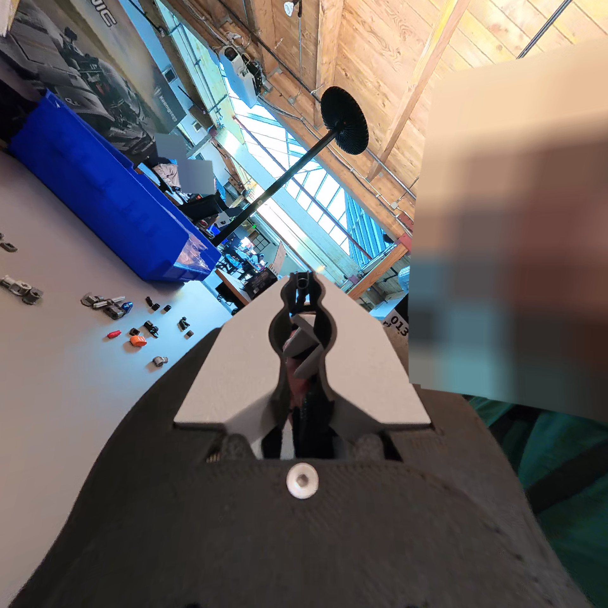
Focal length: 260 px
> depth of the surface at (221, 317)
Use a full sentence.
Judging by eye, the surface at (221, 317) is 59.8 cm from the camera.
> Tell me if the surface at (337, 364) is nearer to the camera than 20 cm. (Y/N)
Y
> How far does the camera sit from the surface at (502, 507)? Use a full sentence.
The distance from the camera to the surface at (502, 507) is 4.9 cm.
